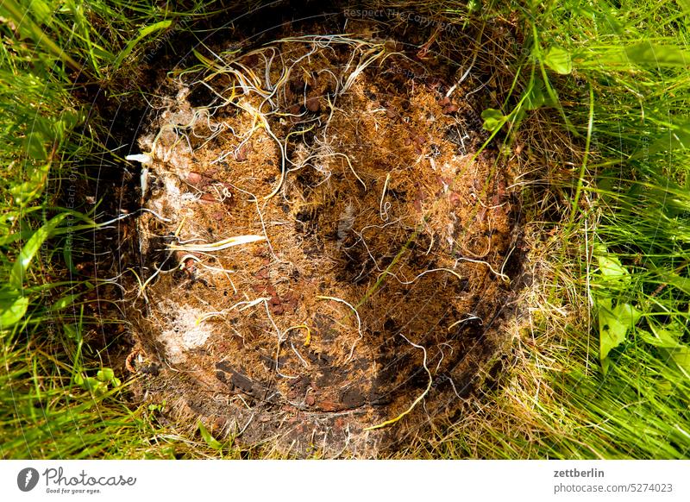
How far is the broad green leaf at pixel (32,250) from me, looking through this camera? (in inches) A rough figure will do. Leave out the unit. 15
